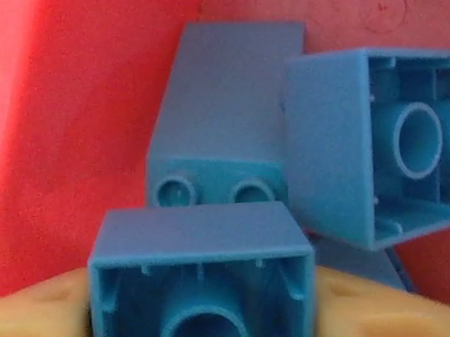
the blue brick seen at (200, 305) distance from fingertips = 2.5 centimetres
